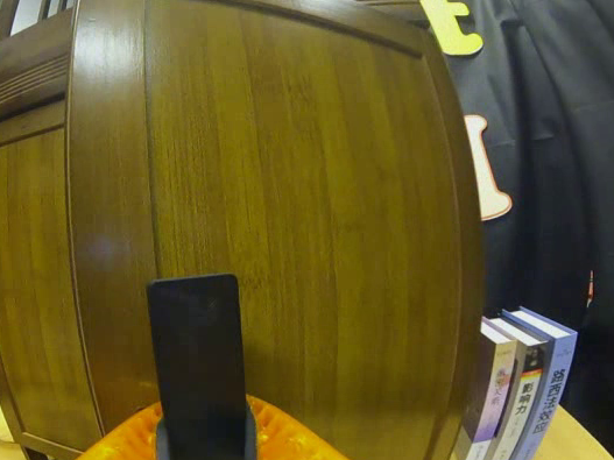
**The spot at pixel (29, 37) is how far from the camera in centimeters?**
~31.5 centimeters.

**What's the depth of the spot at pixel (12, 143) in this frame in centimeters?**
~32.3 centimeters.

**What distance is the spot at pixel (508, 320) from the camera at in centimeters?**
~47.0 centimeters.

**Given the spot at pixel (132, 206) and the spot at pixel (453, 44), return the one closer to the camera.**
The spot at pixel (132, 206).

**Which of the spot at pixel (499, 199) and the spot at pixel (5, 410) is at the greater distance from the camera?**
The spot at pixel (499, 199).

